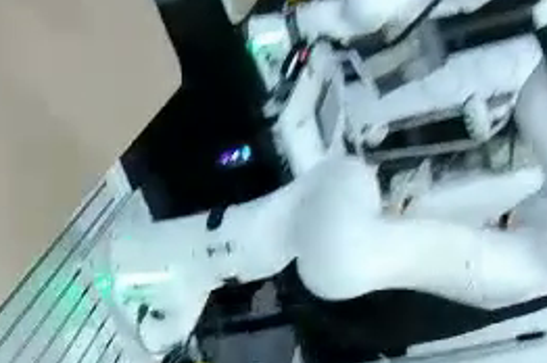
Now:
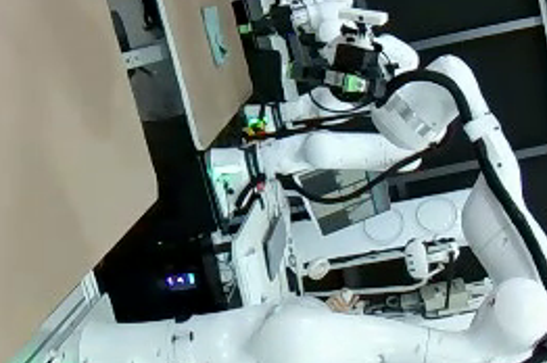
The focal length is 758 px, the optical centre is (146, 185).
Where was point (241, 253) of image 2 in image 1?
[291, 126]
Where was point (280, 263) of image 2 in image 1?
[335, 132]
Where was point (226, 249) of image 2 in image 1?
[275, 122]
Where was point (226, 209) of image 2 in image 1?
[270, 81]
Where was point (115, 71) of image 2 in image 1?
out of view
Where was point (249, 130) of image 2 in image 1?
out of view
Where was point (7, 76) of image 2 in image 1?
out of view
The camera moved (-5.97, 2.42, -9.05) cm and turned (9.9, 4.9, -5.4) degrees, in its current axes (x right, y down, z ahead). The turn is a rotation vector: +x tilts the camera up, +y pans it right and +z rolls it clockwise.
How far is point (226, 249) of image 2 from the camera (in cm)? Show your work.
In image 1: (275, 122)
Lens distortion: small
Corrected for the turn = (275, 122) rotated by (-9.9, -4.9, 5.4) degrees = (208, 262)
Parallax in x = 208 - 226 = -18 px
Pixels from centre = 208 - 146 = 62 px
Depth = (focal length * move right - pixels from centre * move ahead) / parallax = (758 * (-5.97) - 62 * (-9.05)) / (-18) = (-4525.26 - (-561.1)) / (-18) = -3964.16 / (-18) = 220.2 cm
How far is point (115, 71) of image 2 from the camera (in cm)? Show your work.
In image 1: out of view, so can't triangulate
Estimated depth: about 121.0 cm
